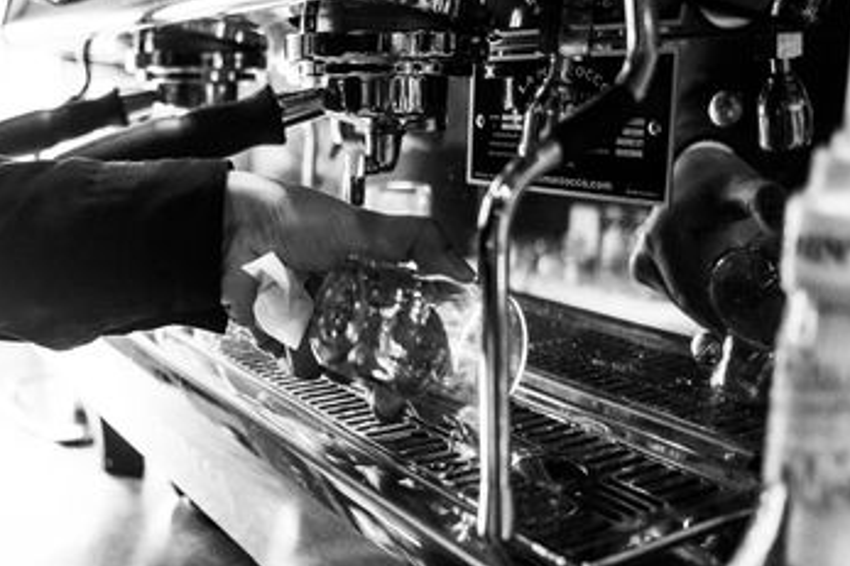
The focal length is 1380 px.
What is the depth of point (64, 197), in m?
0.840
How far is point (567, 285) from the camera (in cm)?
98.8
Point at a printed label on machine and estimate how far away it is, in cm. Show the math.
Location: (574, 86)
Opposite edges: (471, 106), (669, 150)
Size in pixels = sqrt((669 - 471)**2 + (150 - 106)**2) = 203 px
True size ~ 13.6 cm
Depth = focal length * true size / size in pixels = 1380 * 13.6 / 203 = 92.5 cm
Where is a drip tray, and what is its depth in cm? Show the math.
Location: (552, 471)
Opposite edges: (204, 344), (743, 515)
Size in pixels = sqrt((743 - 204)**2 + (515 - 344)**2) = 565 px
True size ~ 29.6 cm
Depth = focal length * true size / size in pixels = 1380 * 29.6 / 565 = 72.3 cm
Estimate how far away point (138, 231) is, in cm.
81.4
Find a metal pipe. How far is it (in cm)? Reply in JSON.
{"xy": [503, 221], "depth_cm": 59.5}
